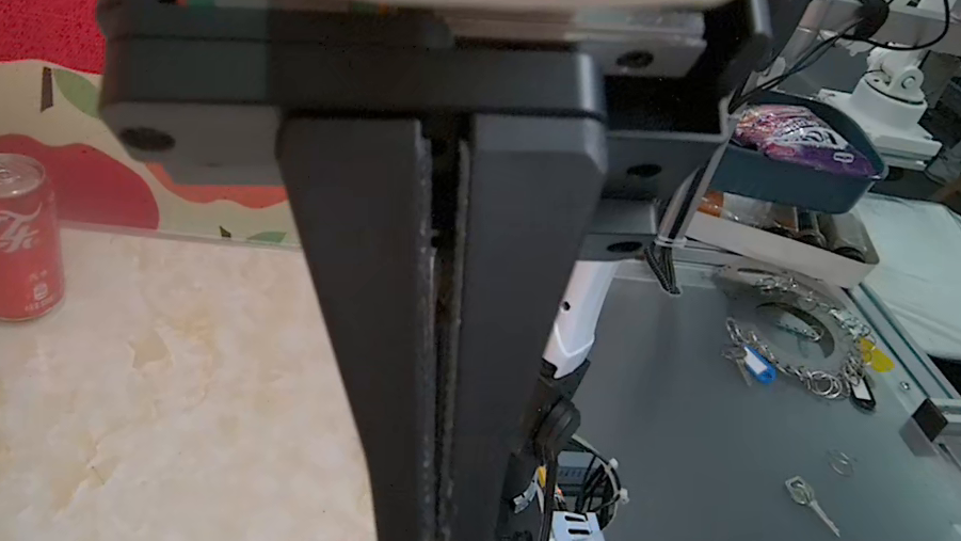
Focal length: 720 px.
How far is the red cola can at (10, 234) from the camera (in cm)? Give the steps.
Physical size ≈ 12.4 cm
Edge pixels: (2, 154), (19, 320)
Size in pixels = sqrt((19 - 2)^2 + (320 - 154)^2) = 167 px
Distance from the camera = focal length * physical size / size in pixels = 720 * 12.4 / 167 = 53.5 cm
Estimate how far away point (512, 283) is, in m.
0.10
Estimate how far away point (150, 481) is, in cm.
50.2
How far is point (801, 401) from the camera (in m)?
0.71
